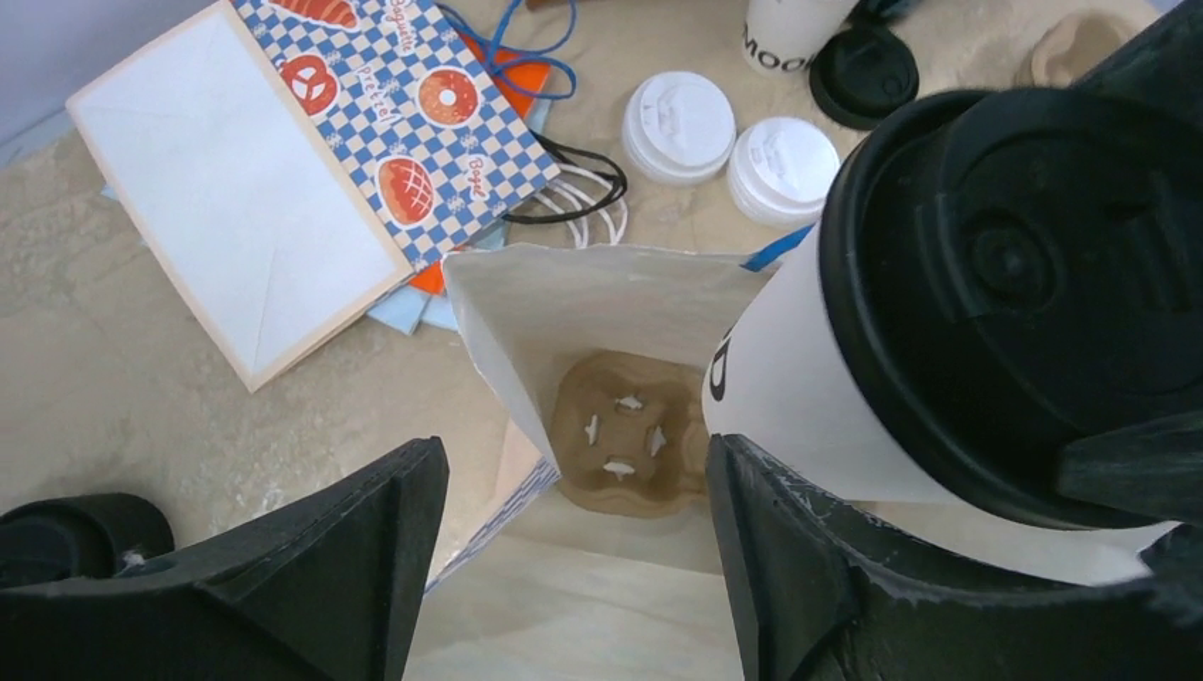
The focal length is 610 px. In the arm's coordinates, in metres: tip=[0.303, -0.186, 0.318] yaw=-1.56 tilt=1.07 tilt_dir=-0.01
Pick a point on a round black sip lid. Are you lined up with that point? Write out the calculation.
Round black sip lid: pixel (1013, 230)
Where the gripper would land if lowered straight down: (580, 480)
Error right in the image ≈ 0.072 m
Error up in the image ≈ 0.032 m
Image right, in the arm's axes = (cos(yaw), sin(yaw)) = (cos(-1.56), sin(-1.56)) = (0.011, -1.000)
Image up, in the arm's axes = (-sin(yaw), cos(yaw)) = (1.000, 0.011)
Move = error right × image right + error up × image up = 0.072 × (0.011, -1.000) + 0.032 × (1.000, 0.011) = (0.033, -0.072) m
Target = tip + move = (0.303, -0.186) + (0.033, -0.072) = (0.336, -0.258) m
Length of the move = √(0.033² + (-0.072)²) = 0.079 m
Lined up (within 0.02 m)? 0.079 ≥ 0.02, so no
